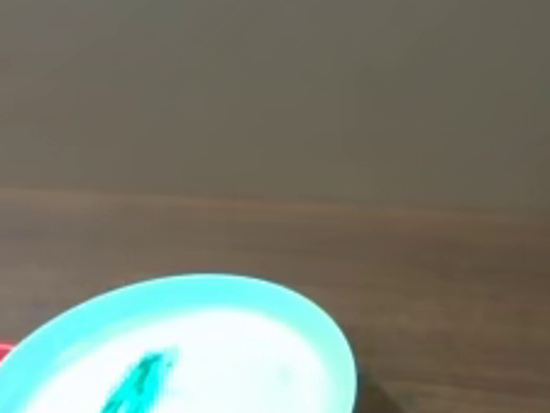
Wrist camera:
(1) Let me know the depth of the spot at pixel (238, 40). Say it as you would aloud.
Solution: sixty-two centimetres
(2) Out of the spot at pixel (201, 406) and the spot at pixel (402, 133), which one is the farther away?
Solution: the spot at pixel (402, 133)
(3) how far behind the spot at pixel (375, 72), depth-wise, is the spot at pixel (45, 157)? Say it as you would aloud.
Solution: twelve centimetres
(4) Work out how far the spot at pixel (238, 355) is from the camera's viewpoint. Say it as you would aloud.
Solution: forty-one centimetres
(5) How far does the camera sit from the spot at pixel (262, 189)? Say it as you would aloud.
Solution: sixty-six centimetres
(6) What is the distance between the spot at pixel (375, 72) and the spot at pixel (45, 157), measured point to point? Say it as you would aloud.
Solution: thirty centimetres
